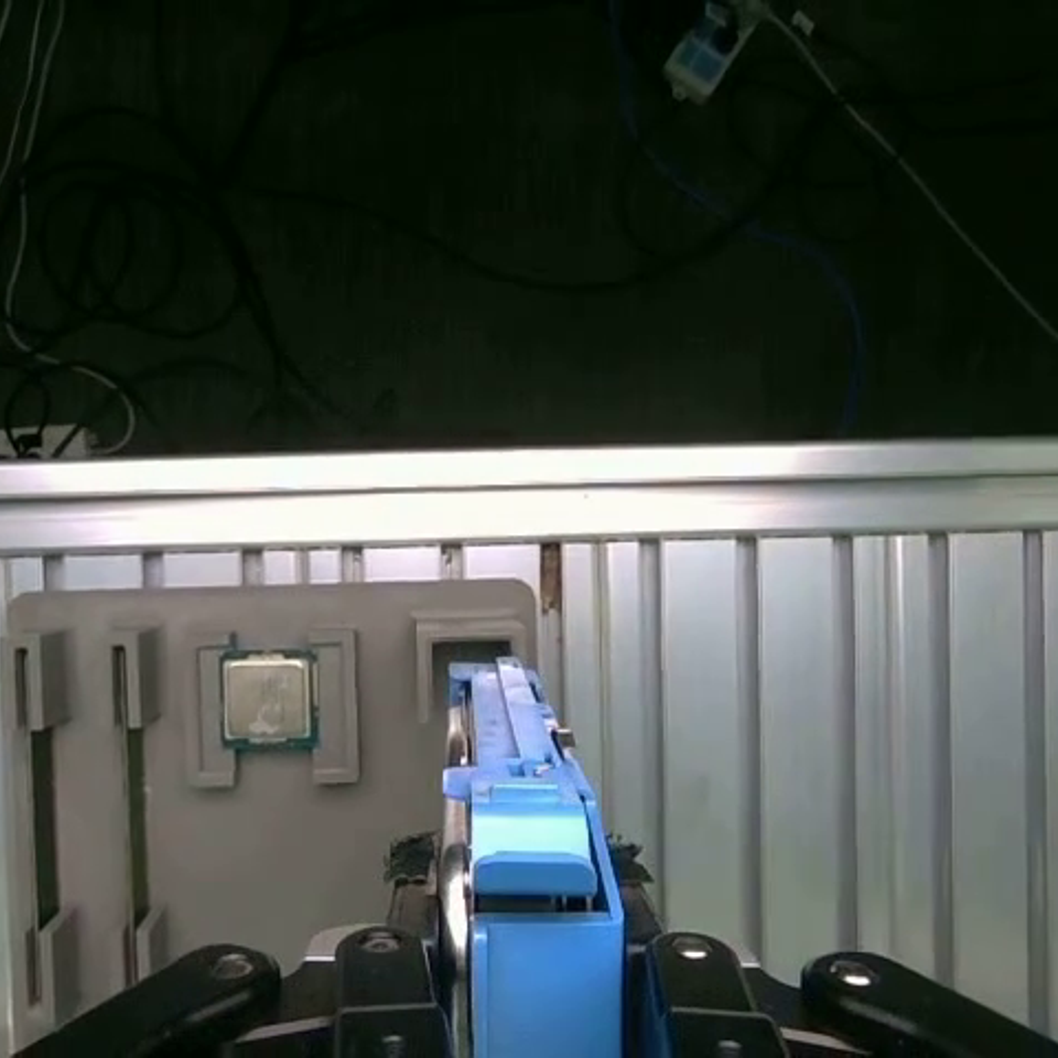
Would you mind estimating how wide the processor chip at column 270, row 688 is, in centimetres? 3.4 cm
